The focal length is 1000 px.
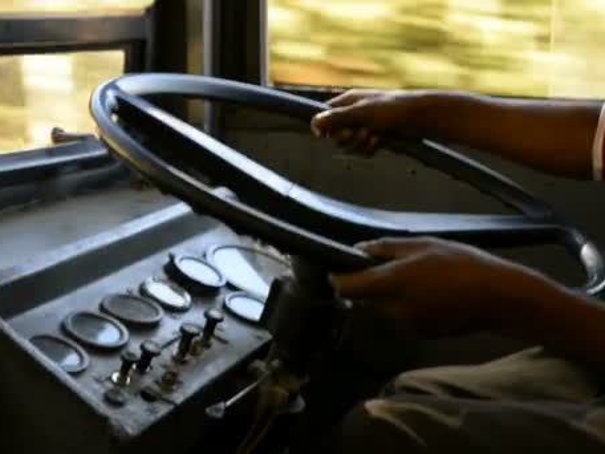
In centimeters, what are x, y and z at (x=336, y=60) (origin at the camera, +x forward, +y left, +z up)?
(194, -7, 32)

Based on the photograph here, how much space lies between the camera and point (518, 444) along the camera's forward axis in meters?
0.99

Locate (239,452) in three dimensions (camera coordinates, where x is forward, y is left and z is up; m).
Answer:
(1.16, 0.07, -0.26)

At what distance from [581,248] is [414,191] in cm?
69

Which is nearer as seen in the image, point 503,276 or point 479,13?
point 503,276

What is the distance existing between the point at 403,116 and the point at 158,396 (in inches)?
19.0

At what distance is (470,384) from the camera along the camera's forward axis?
1.14 metres

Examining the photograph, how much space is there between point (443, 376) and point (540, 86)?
0.82 meters

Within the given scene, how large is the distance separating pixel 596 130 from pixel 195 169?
0.53 metres

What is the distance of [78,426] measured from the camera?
1148 millimetres

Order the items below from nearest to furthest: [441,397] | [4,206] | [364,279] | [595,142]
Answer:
[364,279] → [441,397] → [595,142] → [4,206]

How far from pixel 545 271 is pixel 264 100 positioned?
722 mm

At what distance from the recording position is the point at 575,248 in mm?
1227

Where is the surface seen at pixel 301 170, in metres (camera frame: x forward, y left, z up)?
(1.96, 0.00, 0.11)

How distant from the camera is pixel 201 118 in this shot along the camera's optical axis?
1957 millimetres

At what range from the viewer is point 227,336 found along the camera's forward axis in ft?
4.46

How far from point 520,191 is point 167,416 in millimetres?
532

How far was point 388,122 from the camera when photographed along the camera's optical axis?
51.9 inches

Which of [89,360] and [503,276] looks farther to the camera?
[89,360]

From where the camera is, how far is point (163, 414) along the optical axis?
1156 mm

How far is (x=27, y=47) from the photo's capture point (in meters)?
1.73

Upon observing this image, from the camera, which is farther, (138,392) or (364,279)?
(138,392)

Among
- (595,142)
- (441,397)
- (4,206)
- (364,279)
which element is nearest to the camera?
(364,279)
